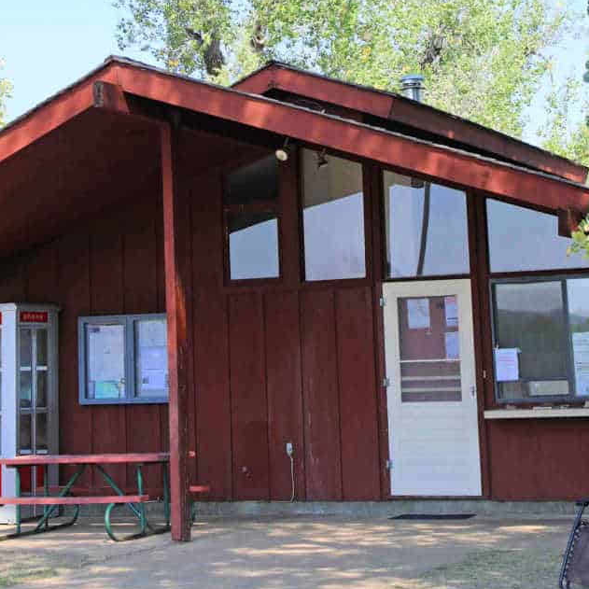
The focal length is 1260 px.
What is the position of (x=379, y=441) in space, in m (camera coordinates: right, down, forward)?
(0.77, 1.33, 11.52)

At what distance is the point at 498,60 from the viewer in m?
33.7

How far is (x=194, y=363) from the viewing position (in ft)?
40.3

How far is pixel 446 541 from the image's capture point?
957cm

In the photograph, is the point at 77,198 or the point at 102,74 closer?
the point at 102,74

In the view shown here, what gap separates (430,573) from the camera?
825 cm

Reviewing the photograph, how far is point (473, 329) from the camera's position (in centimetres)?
1111

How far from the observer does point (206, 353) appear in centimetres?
1224

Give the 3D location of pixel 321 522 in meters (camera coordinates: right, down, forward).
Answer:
(0.24, 2.00, 11.25)

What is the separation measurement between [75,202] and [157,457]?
3.11 meters

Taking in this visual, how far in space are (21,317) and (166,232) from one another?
3.01 metres

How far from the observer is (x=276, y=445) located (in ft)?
39.3

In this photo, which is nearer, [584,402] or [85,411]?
[584,402]

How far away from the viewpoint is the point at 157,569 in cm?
887

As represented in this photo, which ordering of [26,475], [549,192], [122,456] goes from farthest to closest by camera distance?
[26,475] > [122,456] > [549,192]

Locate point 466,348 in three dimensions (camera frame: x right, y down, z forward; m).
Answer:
(1.51, 0.47, 11.17)

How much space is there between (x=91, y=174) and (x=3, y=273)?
7.31 feet

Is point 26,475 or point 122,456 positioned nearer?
point 122,456

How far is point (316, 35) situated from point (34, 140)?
2035 centimetres

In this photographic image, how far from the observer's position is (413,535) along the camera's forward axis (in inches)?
396

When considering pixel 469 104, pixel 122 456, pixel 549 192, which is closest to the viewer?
pixel 549 192

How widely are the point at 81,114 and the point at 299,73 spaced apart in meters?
2.06

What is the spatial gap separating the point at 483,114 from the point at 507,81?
1.68m
